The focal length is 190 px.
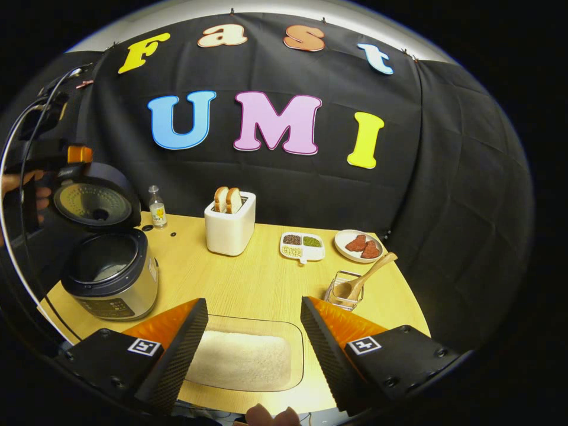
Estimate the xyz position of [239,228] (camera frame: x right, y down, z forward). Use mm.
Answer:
(-128, 50, 544)

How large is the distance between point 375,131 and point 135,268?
3.518 feet

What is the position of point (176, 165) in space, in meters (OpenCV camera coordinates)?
(-0.478, -0.251, 0.735)

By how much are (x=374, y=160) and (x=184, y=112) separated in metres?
0.923

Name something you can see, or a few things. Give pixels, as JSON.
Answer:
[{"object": "rice cooker", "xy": [110, 275]}]

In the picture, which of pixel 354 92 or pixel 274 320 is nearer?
pixel 274 320

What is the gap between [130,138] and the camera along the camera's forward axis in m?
0.610

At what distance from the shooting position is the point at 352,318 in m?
0.103

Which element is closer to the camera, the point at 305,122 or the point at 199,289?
the point at 199,289

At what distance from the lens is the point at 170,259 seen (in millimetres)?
504

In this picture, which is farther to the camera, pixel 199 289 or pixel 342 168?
pixel 342 168

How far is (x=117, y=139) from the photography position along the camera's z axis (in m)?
0.584

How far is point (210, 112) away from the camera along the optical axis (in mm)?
655

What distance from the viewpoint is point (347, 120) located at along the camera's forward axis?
747mm

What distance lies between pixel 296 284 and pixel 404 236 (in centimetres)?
82.2

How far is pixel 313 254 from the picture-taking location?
24.61 inches

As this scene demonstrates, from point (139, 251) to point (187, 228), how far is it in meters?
0.390

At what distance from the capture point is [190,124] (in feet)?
2.175
